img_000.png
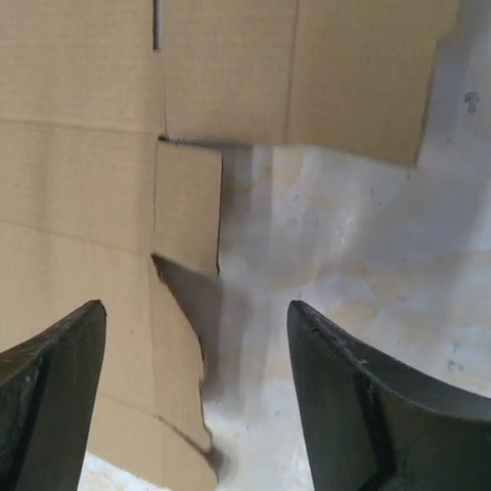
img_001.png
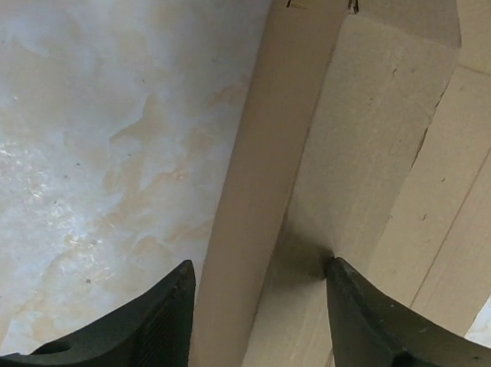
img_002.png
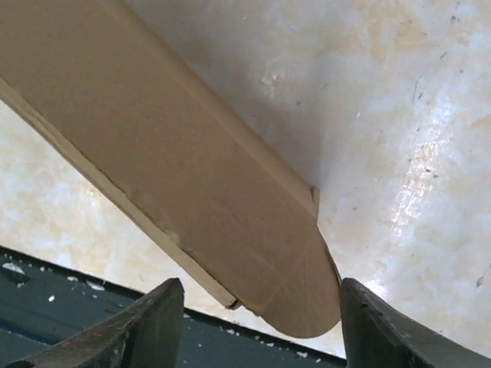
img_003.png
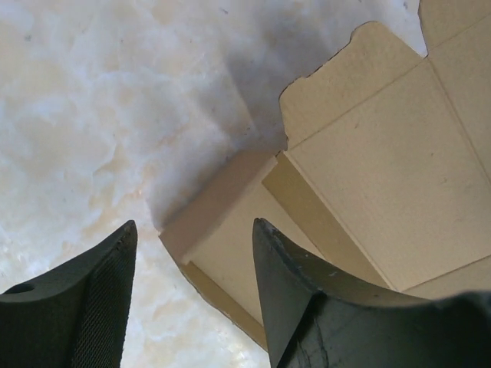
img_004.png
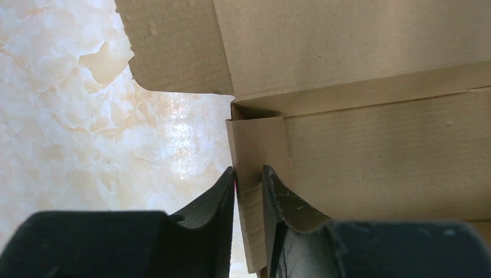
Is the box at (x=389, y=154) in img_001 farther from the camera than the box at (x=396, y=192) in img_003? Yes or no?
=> no
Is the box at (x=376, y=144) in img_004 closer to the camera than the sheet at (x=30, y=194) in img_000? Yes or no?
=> yes
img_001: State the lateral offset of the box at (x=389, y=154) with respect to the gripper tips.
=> 0.039 m right
